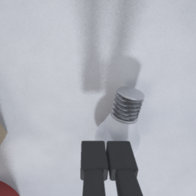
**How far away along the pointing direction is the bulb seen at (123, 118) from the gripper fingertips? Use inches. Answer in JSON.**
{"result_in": 0.3}

